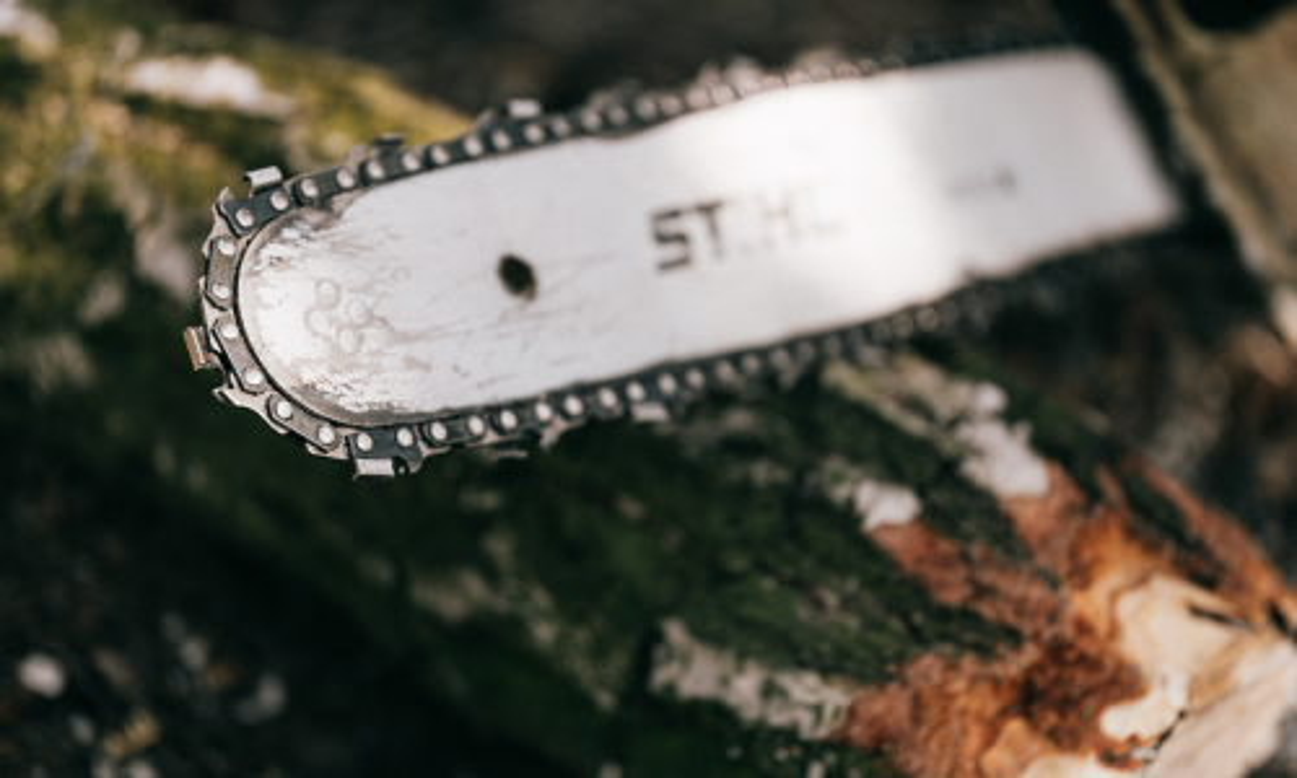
> Find the true width of the saw chain. (Unit: cm)
8.7
> how far away is the saw chain from the camera in this shot
(Unit: cm)
26.7
